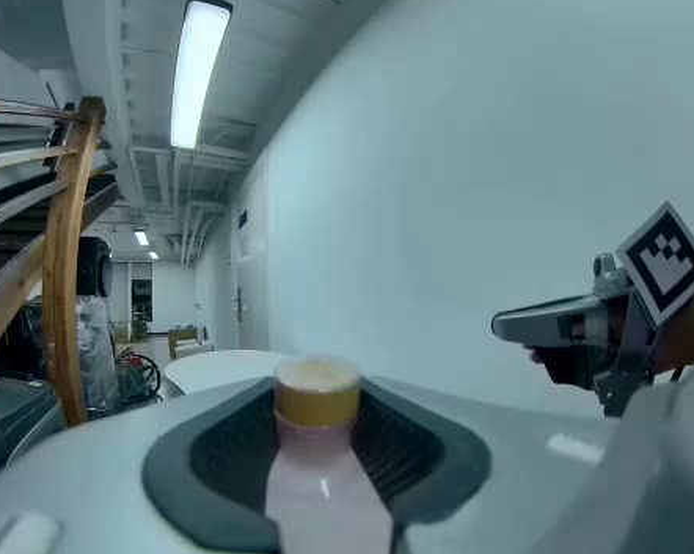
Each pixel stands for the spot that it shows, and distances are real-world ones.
Report the point-to-point distance between point (328, 192) and point (366, 314).
=> 1.7 ft
In this picture, how far from the camera is point (220, 131)?
=> 5.3 ft
nearer the camera? point (328, 192) or point (284, 278)
=> point (328, 192)
distance from camera to point (366, 314)?
=> 2.6 ft
More than 2 ft between the camera and point (167, 127)?
=> yes
If I drew a straight line from point (452, 284) to point (220, 131), how long would it be?
=> 6.9 ft
How far is point (452, 284) from me, looking through this camera?
=> 1.8 ft
